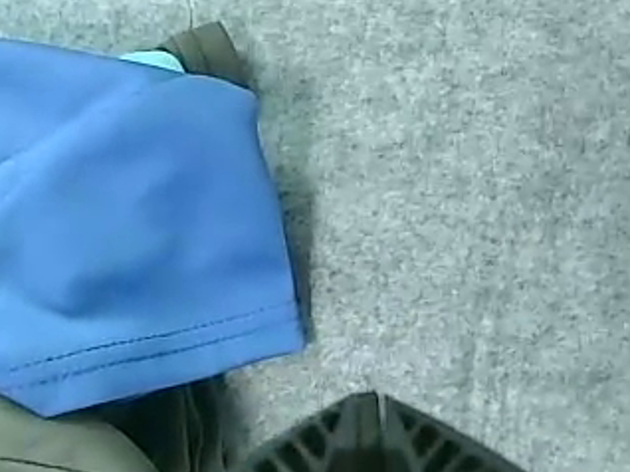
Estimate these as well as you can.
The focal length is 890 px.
[request] What distance separates the spot at pixel 565,143 from the camera?
A. 29.1 cm
B. 10.9 cm
C. 17.8 cm
D. 47.6 cm
[reply] A
[request] Find the real distance, not the image one, between the spot at pixel 341,211 and the spot at pixel 151,381.
A. 4.1 cm
B. 8.4 cm
[reply] B
[request] How far off is the spot at pixel 341,211 from whoever took this picture?
A. 20.7 cm
B. 13.9 cm
C. 30.8 cm
D. 9.3 cm
[reply] C
[request] depth of the spot at pixel 587,100
A. 56.4 cm
B. 29.2 cm
[reply] B
